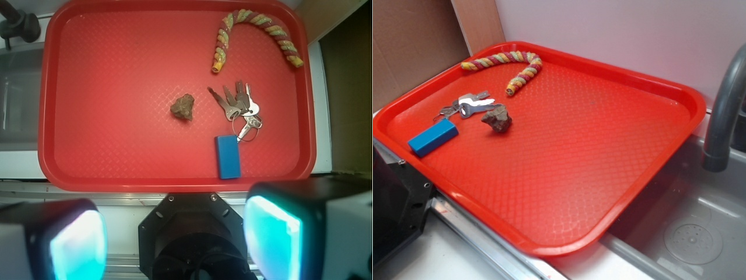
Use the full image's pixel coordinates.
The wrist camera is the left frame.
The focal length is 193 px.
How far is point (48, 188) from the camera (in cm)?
28.2
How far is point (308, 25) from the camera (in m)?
0.28
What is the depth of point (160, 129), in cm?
28.7
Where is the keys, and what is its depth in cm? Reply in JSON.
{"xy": [237, 105], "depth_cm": 28.2}
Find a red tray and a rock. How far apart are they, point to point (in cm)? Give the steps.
Red tray: at (117, 175), depth ≈ 28.2 cm
Rock: at (183, 107), depth ≈ 25.9 cm
Gap in the image plane ≈ 13.7 cm
Depth gap = 28.2 - 25.9 = 2.3 cm
Straight-line distance = √(gap in the image plane² + depth gap²) = √(13.7² + 2.3²) = 13.9 cm
